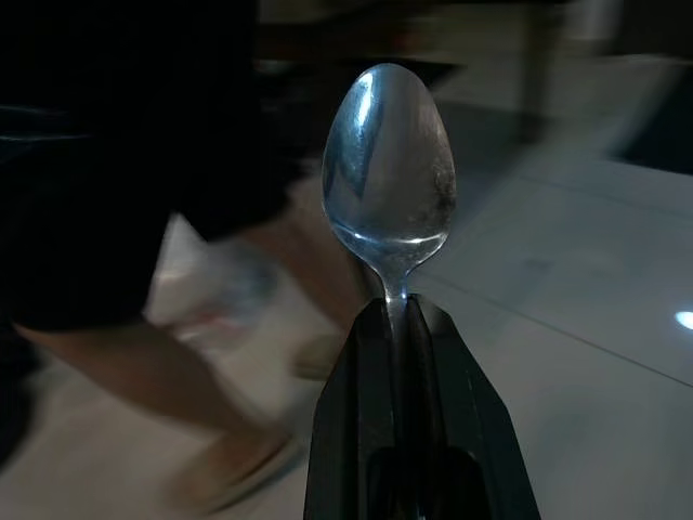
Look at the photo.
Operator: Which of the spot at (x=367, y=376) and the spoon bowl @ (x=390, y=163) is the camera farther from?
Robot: the spoon bowl @ (x=390, y=163)
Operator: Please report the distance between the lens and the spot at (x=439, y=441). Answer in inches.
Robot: 2.7 in
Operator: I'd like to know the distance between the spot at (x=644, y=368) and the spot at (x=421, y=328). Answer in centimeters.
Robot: 97.3 cm
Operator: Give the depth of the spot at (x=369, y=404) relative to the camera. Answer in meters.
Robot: 0.072 m
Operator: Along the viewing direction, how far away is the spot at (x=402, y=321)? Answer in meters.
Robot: 0.092 m
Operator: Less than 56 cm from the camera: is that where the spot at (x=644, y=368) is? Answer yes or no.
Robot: no
